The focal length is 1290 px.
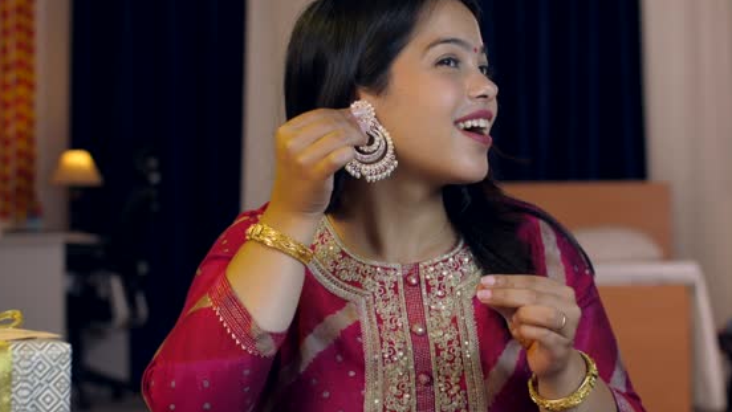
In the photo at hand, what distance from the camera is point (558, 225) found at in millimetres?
1505

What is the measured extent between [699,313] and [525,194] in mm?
1453

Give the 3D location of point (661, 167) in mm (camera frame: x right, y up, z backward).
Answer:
(1406, 183, -6151)

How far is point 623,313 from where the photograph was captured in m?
4.60

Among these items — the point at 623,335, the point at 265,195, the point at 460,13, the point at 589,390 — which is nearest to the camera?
the point at 589,390

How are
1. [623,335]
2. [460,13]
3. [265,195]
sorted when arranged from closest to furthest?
[460,13] < [623,335] < [265,195]

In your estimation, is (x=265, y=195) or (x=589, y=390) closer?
(x=589, y=390)

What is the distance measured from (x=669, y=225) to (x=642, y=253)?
34.6 inches

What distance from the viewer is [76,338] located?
5.75 metres

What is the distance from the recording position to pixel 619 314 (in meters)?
4.60

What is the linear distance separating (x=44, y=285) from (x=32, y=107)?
1266mm

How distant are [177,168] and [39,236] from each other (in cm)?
97

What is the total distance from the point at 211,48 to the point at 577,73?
1770 mm

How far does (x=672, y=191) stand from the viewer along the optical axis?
616 centimetres

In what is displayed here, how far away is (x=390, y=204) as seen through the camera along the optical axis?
1.46m

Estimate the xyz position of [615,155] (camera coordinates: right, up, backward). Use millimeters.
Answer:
(1201, 242, -6201)

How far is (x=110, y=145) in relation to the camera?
633 centimetres

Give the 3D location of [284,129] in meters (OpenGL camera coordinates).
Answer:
(-0.08, 0.07, -1.20)

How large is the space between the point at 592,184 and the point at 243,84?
1.74 metres

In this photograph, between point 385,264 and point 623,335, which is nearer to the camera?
point 385,264

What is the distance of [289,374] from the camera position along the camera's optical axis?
4.62ft

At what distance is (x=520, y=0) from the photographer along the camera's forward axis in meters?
6.21

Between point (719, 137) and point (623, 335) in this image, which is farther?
point (719, 137)
